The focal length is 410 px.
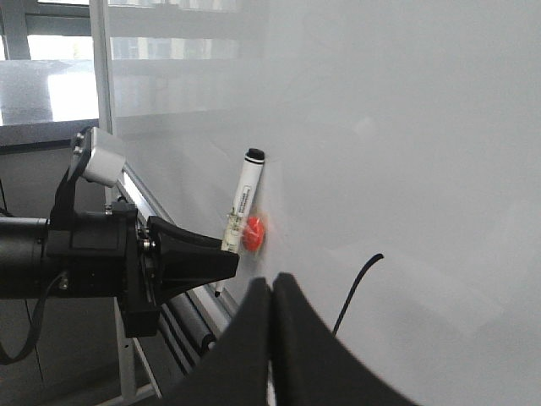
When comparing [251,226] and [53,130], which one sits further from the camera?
[53,130]

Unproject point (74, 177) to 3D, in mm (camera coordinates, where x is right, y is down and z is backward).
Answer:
(-130, -11, -272)

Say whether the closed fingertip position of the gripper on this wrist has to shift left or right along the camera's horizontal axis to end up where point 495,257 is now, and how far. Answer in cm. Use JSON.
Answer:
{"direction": "right", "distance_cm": 9.5}

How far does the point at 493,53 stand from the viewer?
0.551 ft

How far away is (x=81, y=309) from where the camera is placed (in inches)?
40.89

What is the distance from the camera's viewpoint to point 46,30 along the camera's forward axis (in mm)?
1541

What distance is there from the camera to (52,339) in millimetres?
1047

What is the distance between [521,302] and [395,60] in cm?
12.4

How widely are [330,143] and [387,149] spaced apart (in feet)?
0.151

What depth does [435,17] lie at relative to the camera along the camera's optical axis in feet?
0.612

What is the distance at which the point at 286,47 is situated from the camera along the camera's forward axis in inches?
11.08

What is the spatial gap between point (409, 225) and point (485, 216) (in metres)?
0.042

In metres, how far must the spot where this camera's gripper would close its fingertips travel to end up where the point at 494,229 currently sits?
0.113

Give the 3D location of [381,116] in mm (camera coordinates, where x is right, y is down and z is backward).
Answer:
(57, -41, -221)

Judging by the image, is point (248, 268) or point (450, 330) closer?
point (450, 330)

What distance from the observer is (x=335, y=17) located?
239 mm

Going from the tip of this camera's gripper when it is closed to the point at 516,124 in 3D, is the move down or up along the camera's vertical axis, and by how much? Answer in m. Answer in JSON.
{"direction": "up", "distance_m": 0.059}

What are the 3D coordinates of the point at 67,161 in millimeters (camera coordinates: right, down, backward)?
(-424, -66, -856)

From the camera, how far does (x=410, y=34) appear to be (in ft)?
0.652

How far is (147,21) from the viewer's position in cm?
50.0

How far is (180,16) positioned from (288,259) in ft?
0.885

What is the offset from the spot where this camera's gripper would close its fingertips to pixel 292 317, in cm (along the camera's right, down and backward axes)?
(0.3, -0.6, 3.0)

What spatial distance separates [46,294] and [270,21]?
24.1cm

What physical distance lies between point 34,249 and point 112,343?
992 millimetres

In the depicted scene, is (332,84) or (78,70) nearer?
(332,84)

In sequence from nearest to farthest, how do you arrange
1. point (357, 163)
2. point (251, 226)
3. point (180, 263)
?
point (357, 163) → point (180, 263) → point (251, 226)

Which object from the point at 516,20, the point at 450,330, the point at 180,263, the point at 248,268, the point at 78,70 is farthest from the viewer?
the point at 78,70
